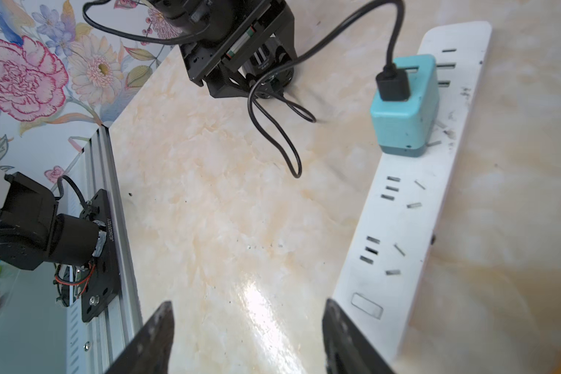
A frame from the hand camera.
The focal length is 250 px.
**Question:** Where does the white strip at (401, 214) sit laterally compared with the fingertips? Use a full sentence.
**Answer:** Laterally, the white strip at (401, 214) lies away from the gripper tips by 0.096 m to the right.

**Question:** What's the planar correction from the current tool axis to the teal charger at (404, 118)? Use a full sentence.
**Answer:** Lining the jaws up with the teal charger at (404, 118) requires a translation of 0.086 m to the right and 0.054 m up.

**Question:** How far must I push the gripper forward so the fingertips line up with the white strip at (401, 214)? Use a full sentence.
**Answer:** The remaining forward travel before the fingers are even with the white strip at (401, 214) is 0.069 m.

